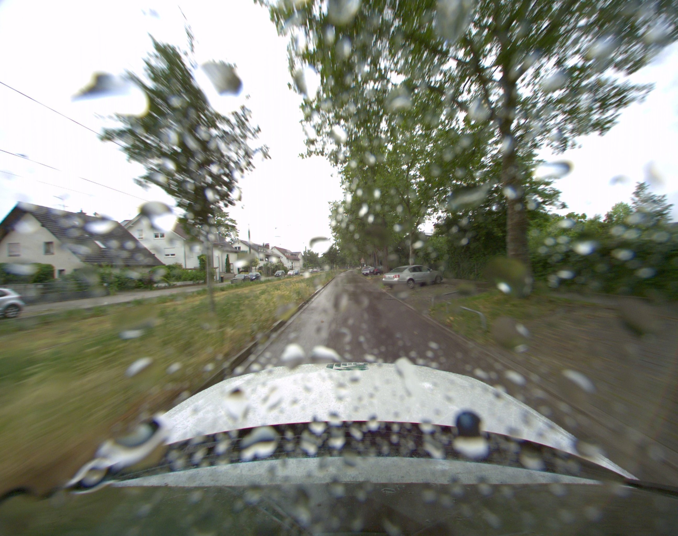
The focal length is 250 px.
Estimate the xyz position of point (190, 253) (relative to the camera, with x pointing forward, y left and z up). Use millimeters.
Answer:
(40816, 24671, 2038)

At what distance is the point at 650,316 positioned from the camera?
5625 mm

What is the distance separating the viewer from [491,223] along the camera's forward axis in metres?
15.5

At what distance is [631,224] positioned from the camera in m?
19.2

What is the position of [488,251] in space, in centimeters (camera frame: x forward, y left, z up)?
(1697, -967, 100)

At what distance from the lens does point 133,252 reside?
31159 millimetres

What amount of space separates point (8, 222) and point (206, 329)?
36.4 m

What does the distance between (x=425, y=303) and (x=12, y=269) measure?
32997mm

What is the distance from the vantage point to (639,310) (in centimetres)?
595

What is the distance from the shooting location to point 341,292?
16.0 metres

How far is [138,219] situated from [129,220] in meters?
8.13

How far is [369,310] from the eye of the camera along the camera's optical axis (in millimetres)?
9131

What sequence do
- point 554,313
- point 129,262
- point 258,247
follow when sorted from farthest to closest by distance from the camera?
point 258,247
point 129,262
point 554,313

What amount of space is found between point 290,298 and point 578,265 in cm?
1241

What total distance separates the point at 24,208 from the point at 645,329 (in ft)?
138

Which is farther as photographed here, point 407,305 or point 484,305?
point 407,305

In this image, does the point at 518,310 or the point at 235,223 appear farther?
the point at 518,310

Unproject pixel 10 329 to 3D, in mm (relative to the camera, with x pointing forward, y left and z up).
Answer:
(7845, 10305, -1920)

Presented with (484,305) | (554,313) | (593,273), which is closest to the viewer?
(554,313)

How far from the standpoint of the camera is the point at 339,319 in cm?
748

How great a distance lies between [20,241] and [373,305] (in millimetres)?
36637

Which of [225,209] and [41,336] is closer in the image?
[225,209]

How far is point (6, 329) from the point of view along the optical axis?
7815mm
